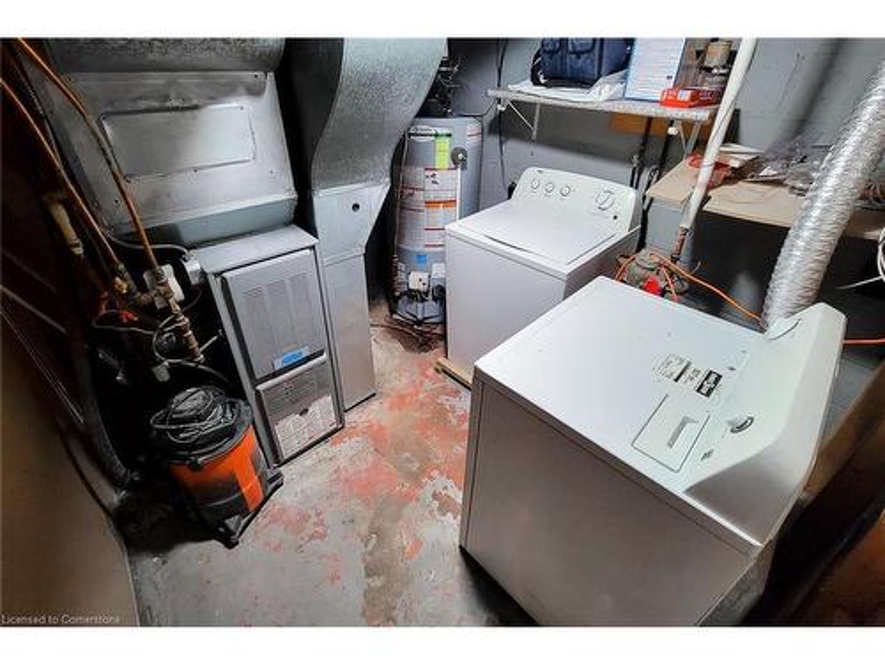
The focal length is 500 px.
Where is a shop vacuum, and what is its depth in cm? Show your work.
Location: (215, 459)
Endpoints: (183, 392), (246, 526)
Size in the image = √((246 − 183)² + (526 − 392)²) = 148 px
Physical size ≈ 50.2 cm
Distance from the camera = focal length × physical size ÷ size in the image = 500 × 50.2 ÷ 148 = 169.6 cm
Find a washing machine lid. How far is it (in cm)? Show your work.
Location: (542, 231)
Endpoints: (462, 220), (609, 239)
Size in the image = √((609 − 462)² + (239 − 220)²) = 148 px
Physical size ≈ 63.4 cm
Distance from the camera = focal length × physical size ÷ size in the image = 500 × 63.4 ÷ 148 = 214.2 cm
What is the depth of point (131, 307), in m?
1.58
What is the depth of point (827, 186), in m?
1.33
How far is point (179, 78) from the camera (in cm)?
145.2
